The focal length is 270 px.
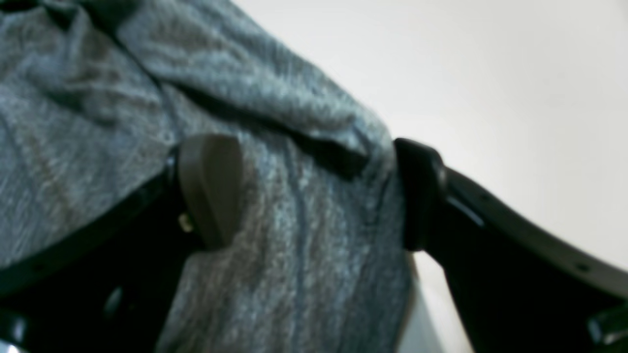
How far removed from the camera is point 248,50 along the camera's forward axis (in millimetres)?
112

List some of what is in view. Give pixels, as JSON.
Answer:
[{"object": "t-shirt", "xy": [294, 274]}]

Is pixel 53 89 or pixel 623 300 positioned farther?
pixel 53 89

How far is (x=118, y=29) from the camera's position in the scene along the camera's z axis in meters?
0.11

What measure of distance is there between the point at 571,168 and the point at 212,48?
0.16 meters

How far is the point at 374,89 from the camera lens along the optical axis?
0.421 ft

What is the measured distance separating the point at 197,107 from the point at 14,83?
0.253ft

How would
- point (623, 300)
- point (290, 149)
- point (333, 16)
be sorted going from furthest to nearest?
point (333, 16), point (290, 149), point (623, 300)

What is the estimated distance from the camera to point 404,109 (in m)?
0.12

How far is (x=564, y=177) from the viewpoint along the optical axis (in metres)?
0.12

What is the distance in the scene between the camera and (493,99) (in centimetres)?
12.9

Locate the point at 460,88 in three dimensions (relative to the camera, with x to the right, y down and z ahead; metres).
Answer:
(0.071, -0.043, 0.130)

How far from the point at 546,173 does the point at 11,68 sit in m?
0.23

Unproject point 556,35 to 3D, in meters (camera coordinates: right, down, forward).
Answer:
(0.133, -0.078, 0.146)

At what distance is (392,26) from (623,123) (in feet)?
0.40

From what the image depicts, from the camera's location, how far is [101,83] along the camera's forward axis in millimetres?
107

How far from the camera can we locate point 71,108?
0.11 meters

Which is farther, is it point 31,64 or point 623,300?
point 31,64
